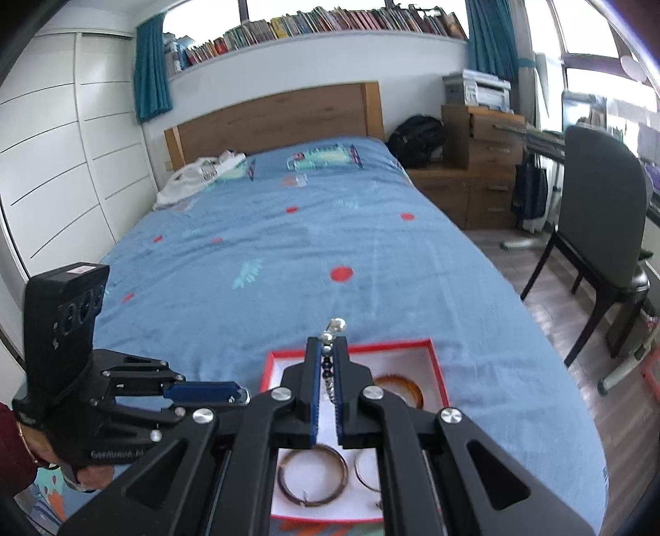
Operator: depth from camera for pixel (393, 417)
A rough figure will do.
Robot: approx. 7 cm
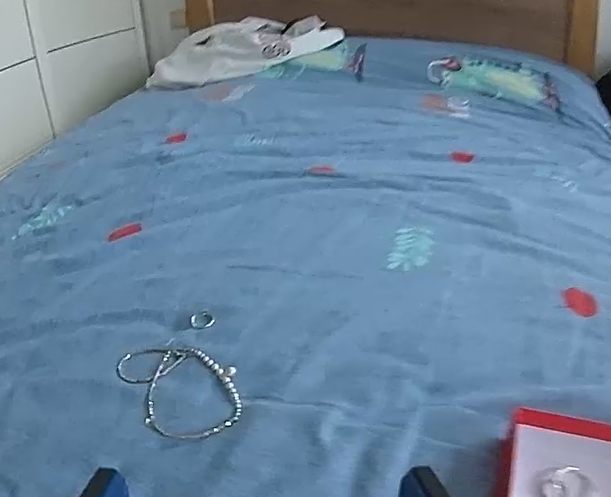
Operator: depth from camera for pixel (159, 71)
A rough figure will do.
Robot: approx. 141 cm
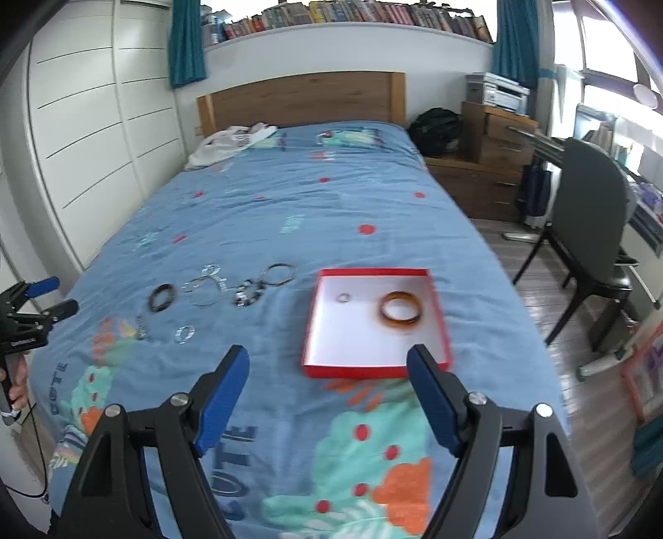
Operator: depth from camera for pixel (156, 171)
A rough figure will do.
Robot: approx. 146 cm
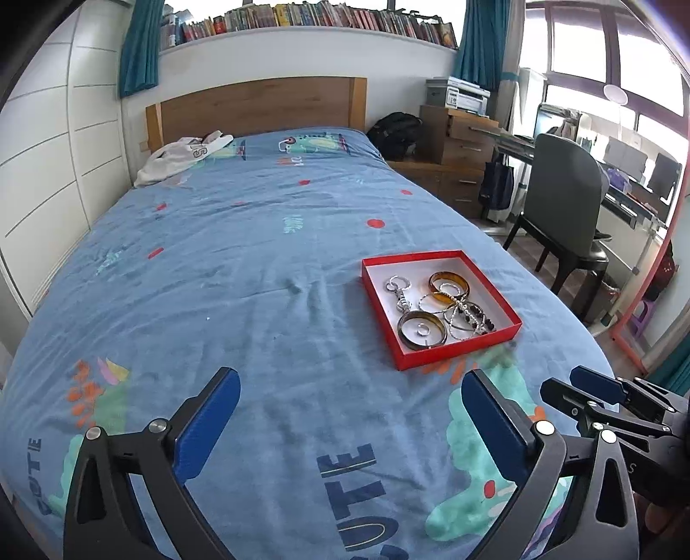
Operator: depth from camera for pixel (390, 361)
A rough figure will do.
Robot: approx. 34 cm
